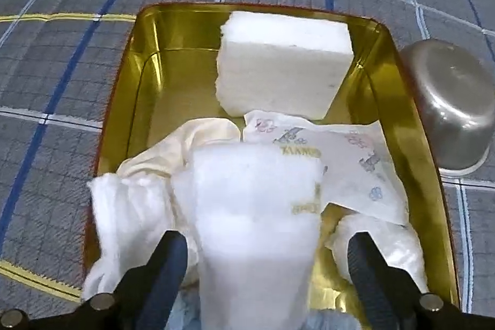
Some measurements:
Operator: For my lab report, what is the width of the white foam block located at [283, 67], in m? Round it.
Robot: 0.07 m
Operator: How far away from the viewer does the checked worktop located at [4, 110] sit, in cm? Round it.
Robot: The camera is 20 cm from the checked worktop located at [4, 110].
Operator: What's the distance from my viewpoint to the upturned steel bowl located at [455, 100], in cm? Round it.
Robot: It's about 21 cm away.
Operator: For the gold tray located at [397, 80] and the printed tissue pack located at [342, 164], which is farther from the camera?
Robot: The gold tray lies farther out.
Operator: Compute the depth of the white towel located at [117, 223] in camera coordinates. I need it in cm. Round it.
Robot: 11 cm, roughly.
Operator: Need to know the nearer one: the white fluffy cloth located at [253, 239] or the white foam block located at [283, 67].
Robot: The white fluffy cloth is the nearer one.
